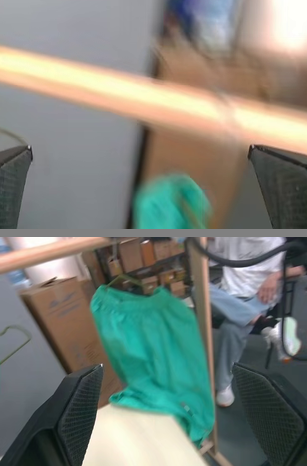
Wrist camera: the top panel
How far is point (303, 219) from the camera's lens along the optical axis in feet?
0.271

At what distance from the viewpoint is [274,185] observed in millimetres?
96

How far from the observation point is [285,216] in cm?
9.0

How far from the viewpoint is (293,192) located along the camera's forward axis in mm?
87

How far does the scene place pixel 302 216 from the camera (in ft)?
0.272
